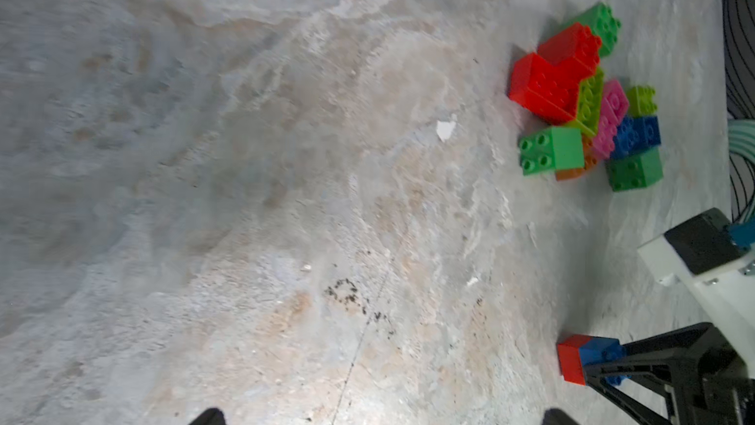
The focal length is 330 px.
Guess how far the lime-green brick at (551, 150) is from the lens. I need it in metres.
0.270 metres
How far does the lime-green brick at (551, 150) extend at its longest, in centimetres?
5.1 centimetres
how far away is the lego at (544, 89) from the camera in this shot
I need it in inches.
11.0 inches
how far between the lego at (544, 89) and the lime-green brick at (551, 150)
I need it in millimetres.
51 millimetres
